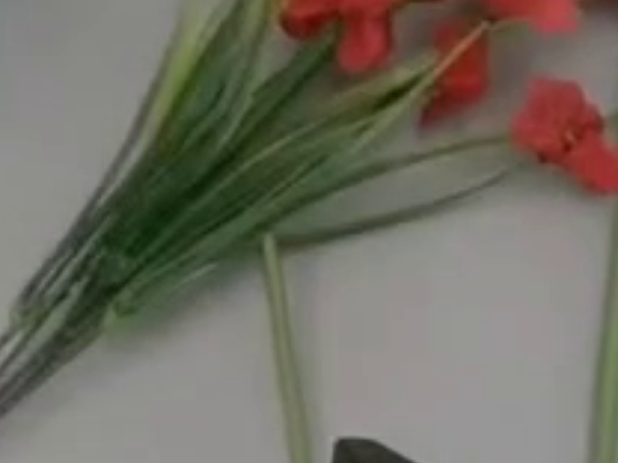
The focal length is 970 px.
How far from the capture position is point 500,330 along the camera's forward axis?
262 mm

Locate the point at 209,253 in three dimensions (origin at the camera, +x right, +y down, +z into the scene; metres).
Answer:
(-0.029, 0.006, 0.277)

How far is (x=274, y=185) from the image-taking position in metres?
0.28

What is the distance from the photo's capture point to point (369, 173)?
0.937 ft

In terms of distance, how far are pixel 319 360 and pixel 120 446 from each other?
5.9cm

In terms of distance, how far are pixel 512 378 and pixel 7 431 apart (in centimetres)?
13.6

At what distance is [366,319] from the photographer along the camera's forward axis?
269 mm

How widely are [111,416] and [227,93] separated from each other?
10.4cm

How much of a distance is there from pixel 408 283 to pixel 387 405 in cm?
3.6

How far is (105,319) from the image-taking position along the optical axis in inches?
10.75

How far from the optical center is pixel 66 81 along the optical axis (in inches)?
13.19

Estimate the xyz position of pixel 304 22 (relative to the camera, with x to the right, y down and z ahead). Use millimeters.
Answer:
(-3, -59, 291)

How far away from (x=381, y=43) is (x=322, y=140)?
31 mm

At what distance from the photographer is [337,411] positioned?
256 millimetres

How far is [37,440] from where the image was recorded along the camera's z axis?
26.1cm

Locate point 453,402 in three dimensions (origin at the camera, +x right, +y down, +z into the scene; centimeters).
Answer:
(3.4, 4.3, 25.3)

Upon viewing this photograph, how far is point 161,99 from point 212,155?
0.119 feet

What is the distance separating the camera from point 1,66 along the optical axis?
0.34m
